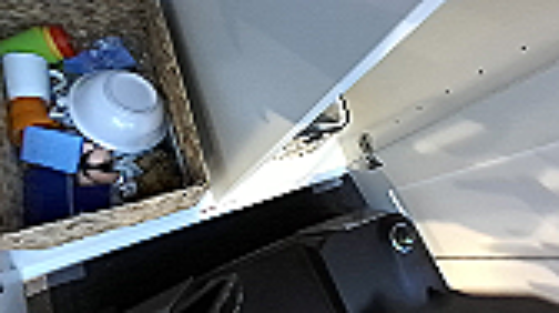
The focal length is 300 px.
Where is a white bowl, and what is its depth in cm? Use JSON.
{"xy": [118, 108], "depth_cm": 53.4}
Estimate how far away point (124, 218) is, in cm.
50.6
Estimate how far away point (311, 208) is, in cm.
86.3
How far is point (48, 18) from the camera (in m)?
0.58
